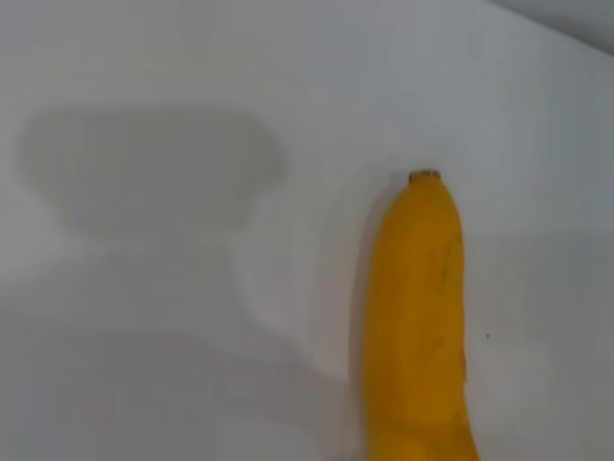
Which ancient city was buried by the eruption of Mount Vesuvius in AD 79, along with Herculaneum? Pompeii
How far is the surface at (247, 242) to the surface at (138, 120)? About 2.7 inches
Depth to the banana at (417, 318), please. About 10.7 inches
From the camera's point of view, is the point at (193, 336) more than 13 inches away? Nope
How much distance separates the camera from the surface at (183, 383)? About 9.6 inches
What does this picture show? A yellow-orange banana lies on a plain pale grey surface with soft shadows across it.
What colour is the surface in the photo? The surface is pale grey.
